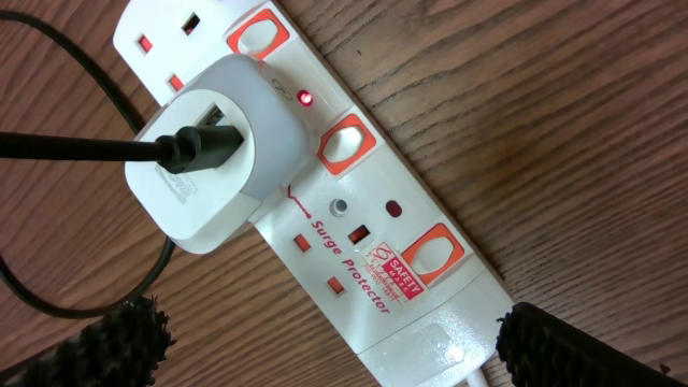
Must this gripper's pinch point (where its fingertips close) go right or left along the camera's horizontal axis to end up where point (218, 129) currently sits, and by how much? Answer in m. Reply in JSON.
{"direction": "left", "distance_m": 0.034}

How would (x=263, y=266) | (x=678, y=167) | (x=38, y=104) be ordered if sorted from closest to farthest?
(x=678, y=167) → (x=263, y=266) → (x=38, y=104)

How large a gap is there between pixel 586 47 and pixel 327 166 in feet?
0.351

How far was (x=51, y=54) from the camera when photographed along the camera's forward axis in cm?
19.2

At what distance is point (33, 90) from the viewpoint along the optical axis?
0.200 metres

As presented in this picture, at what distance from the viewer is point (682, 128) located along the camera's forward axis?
0.126m

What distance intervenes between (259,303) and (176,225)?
8.4cm

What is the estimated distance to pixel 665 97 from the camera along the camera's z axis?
0.413ft

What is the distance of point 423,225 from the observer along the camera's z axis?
0.435 ft

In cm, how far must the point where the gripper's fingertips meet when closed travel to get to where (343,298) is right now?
4.9

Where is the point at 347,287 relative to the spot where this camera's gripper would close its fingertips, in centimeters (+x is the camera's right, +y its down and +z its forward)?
(0.3, 0.4, 4.7)

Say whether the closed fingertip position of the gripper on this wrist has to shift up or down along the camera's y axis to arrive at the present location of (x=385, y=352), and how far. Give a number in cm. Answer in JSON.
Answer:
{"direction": "down", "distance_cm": 3.1}

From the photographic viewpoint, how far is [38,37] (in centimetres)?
19.3

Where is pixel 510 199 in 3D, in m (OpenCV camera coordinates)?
(0.071, 0.003, 0.145)

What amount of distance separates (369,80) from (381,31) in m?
0.020

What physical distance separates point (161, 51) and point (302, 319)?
0.464 feet

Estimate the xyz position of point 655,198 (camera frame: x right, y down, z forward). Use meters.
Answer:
(0.120, 0.003, 0.132)

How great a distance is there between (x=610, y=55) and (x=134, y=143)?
0.522 ft

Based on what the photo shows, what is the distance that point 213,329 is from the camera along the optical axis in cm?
19.6

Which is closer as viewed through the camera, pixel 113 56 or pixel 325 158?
pixel 325 158

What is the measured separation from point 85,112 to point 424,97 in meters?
0.184

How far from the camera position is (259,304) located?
0.607 feet

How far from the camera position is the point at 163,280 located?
0.199 m

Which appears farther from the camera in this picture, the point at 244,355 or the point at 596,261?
the point at 244,355

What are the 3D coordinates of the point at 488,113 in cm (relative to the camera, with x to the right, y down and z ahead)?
(6.0, -3.2, 14.2)

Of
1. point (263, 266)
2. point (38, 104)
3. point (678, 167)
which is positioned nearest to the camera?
point (678, 167)
